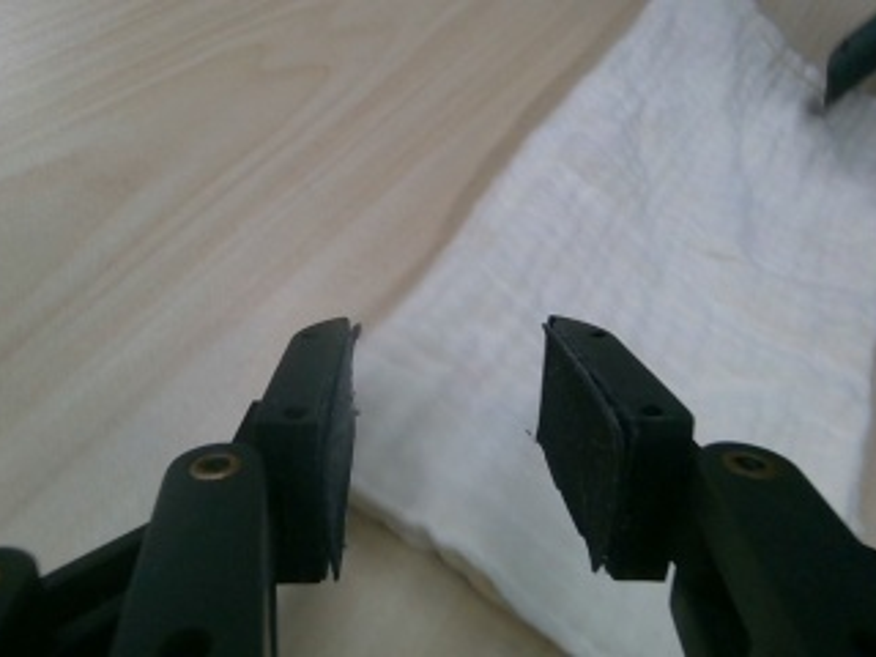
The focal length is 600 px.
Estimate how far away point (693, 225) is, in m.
0.213
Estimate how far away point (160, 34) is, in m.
0.192
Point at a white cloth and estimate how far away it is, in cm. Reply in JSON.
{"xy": [688, 220], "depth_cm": 21.4}
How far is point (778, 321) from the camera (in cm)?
20.1
